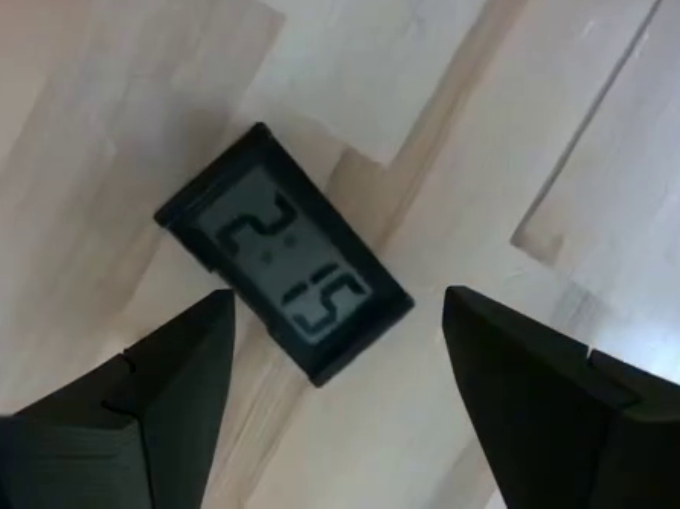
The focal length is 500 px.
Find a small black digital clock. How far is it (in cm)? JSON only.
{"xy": [250, 217], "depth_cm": 11.9}
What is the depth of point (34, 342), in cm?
13.2
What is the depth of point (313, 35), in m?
0.13
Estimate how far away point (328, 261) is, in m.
0.12
